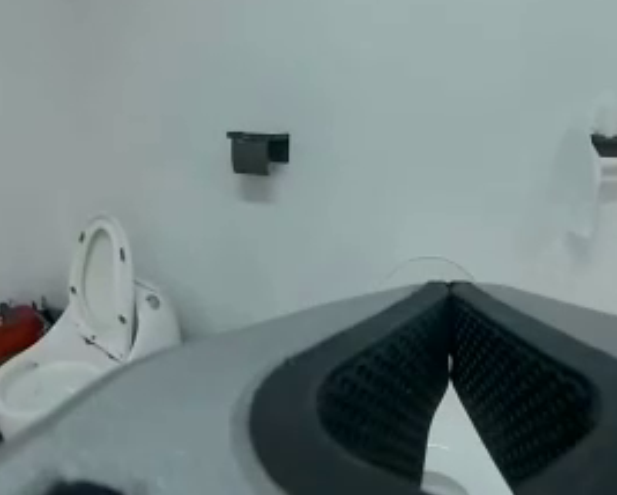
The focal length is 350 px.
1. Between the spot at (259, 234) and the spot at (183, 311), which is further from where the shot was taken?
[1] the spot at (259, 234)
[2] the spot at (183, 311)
[2] the spot at (183, 311)
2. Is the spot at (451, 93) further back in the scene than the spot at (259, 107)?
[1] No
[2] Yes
[1] No
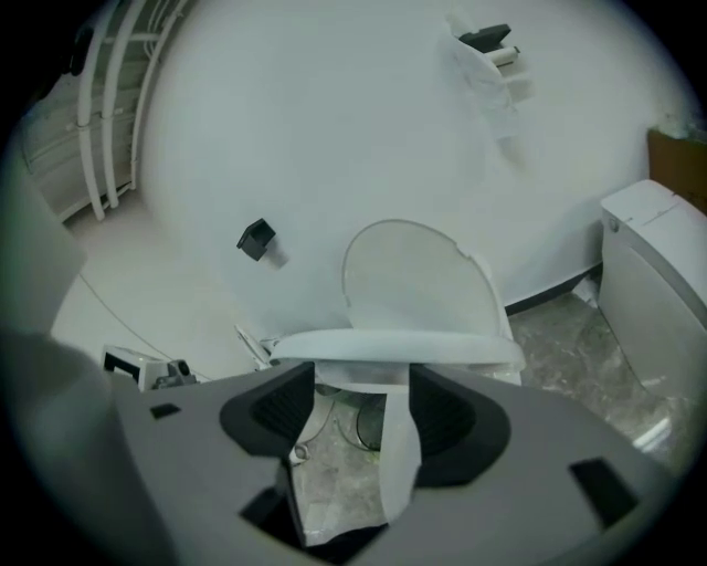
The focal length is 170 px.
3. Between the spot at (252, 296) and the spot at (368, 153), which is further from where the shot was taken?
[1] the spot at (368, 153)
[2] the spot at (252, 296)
[2] the spot at (252, 296)
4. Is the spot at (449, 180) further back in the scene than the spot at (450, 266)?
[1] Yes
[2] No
[1] Yes
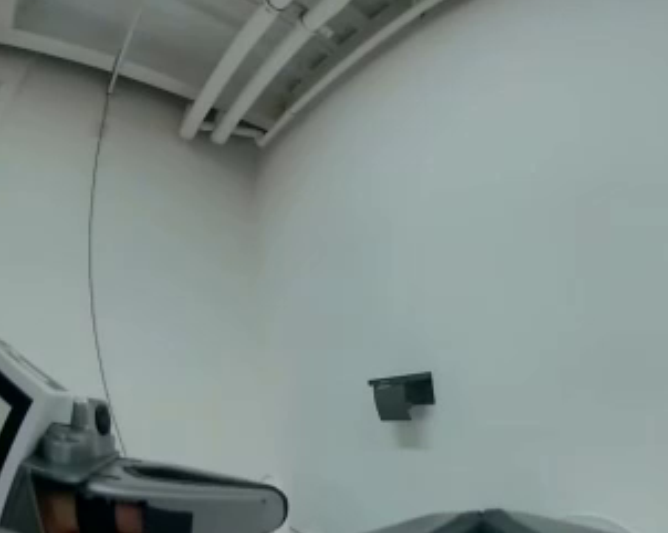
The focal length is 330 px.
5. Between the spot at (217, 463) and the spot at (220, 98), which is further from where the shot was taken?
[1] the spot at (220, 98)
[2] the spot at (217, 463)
[1] the spot at (220, 98)
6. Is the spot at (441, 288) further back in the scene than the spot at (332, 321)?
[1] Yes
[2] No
[2] No
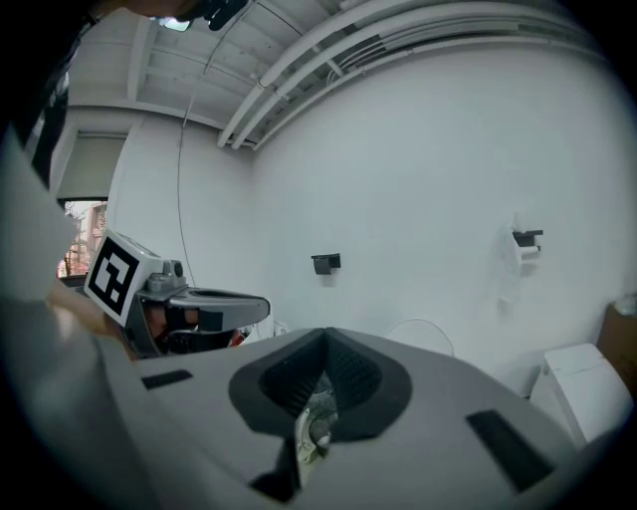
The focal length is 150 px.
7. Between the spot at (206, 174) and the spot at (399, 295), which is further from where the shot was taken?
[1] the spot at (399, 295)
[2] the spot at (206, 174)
[2] the spot at (206, 174)
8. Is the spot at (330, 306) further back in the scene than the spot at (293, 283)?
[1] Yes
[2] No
[2] No
